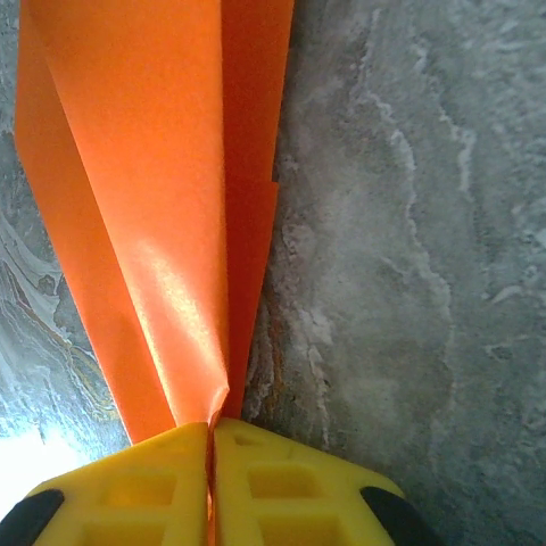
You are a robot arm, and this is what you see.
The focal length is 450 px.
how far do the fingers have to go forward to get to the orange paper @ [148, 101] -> About 3 centimeters
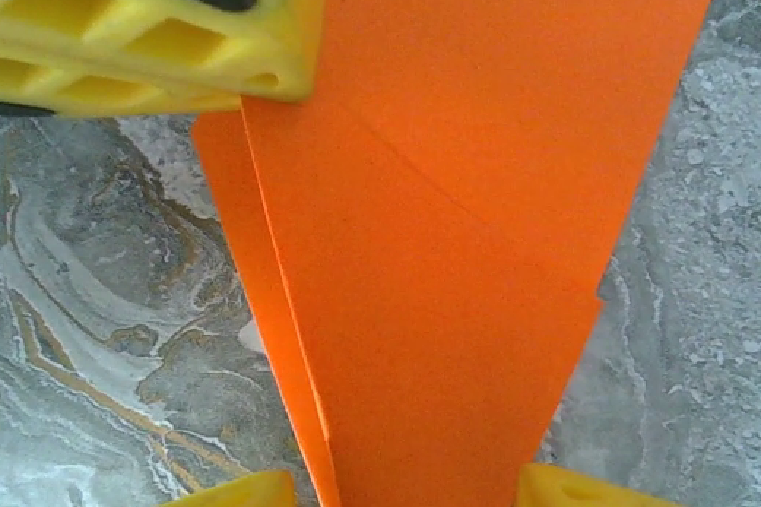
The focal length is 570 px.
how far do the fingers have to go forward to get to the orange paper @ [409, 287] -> About 3 centimeters
